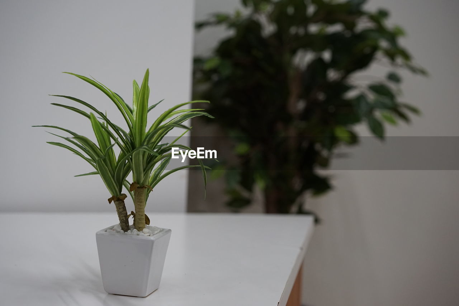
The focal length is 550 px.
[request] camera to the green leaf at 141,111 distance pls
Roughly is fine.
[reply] around 0.62 m
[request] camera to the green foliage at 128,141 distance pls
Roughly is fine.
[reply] around 0.63 m
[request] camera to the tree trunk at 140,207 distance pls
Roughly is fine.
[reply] around 0.65 m
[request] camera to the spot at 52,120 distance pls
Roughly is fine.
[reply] around 0.86 m
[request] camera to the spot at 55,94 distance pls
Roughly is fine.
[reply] around 0.86 m
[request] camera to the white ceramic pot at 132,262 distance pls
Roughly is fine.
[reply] around 0.63 m
